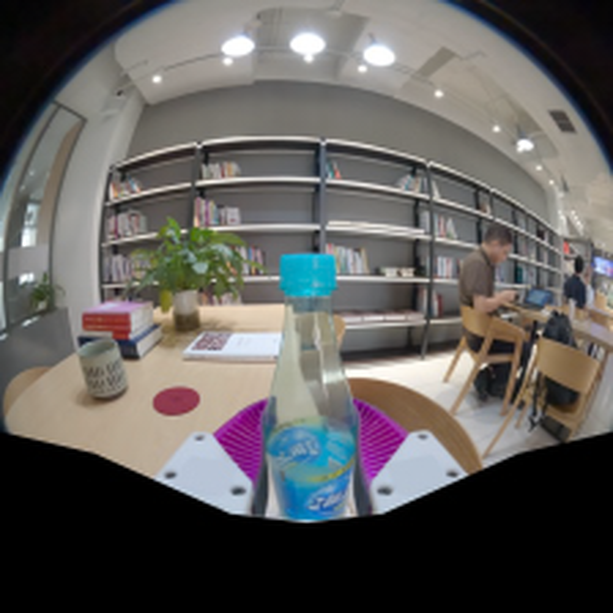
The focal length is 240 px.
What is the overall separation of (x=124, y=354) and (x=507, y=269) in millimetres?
4016

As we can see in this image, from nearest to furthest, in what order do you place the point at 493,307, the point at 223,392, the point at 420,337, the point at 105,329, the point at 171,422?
the point at 171,422, the point at 223,392, the point at 105,329, the point at 493,307, the point at 420,337

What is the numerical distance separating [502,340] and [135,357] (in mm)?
1817

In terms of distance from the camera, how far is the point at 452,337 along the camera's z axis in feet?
8.786

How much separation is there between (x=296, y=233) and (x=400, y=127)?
1834 millimetres

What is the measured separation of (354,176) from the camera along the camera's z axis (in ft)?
6.821

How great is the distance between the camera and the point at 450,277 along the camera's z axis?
2.245 metres

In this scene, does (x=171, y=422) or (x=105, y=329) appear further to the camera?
(x=105, y=329)

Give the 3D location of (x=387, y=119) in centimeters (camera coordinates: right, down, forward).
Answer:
(91.0, -213.1, 197.1)

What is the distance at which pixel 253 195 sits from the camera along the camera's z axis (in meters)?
2.010

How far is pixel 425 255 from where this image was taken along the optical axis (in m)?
2.320

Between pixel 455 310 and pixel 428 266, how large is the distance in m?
0.848

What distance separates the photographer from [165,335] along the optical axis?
0.671m

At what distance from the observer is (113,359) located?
0.302 meters

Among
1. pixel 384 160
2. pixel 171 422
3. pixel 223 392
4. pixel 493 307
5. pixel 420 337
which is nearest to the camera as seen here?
pixel 171 422

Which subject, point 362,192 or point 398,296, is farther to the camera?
point 398,296

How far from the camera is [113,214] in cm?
171.3

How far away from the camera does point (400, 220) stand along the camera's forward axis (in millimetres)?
2232

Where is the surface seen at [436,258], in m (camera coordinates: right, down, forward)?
(1.324, -0.485, 2.172)

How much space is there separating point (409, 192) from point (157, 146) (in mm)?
2649

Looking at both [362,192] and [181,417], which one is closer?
[181,417]

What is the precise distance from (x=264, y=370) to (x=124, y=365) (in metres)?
0.352

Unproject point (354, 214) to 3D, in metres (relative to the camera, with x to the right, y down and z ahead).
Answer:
(0.450, -0.873, 2.156)
